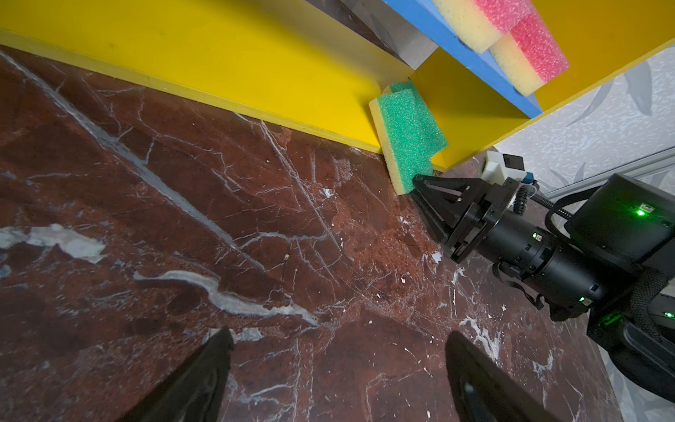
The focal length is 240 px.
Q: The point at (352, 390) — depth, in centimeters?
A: It's 19.3 cm away.
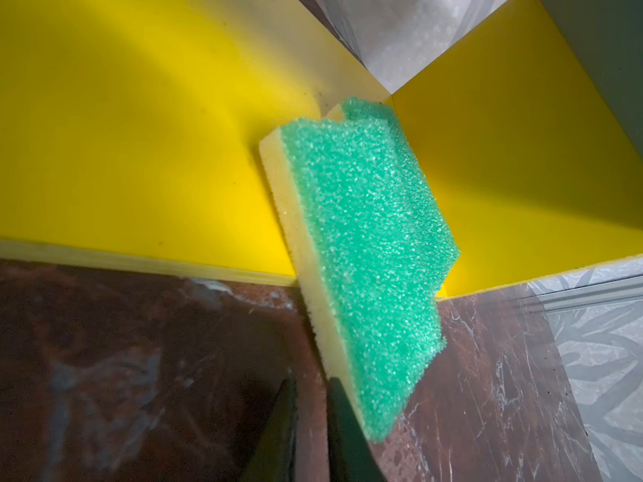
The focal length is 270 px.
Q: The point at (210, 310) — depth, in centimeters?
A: It's 9.2 cm away.
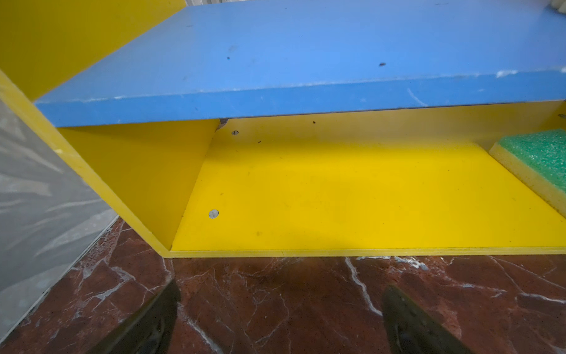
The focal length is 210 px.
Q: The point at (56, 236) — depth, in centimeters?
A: It's 22.6 cm away.
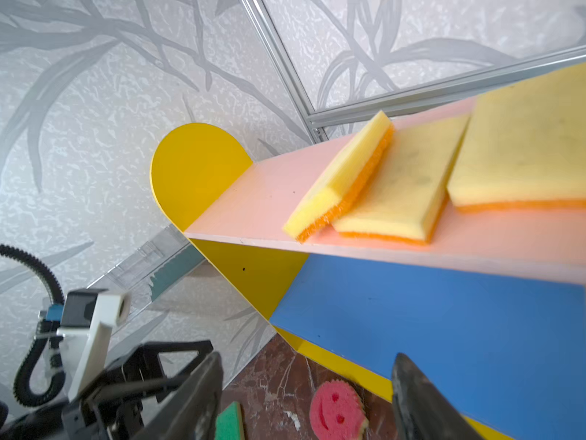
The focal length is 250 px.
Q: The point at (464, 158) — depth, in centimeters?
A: It's 15.2 cm away.
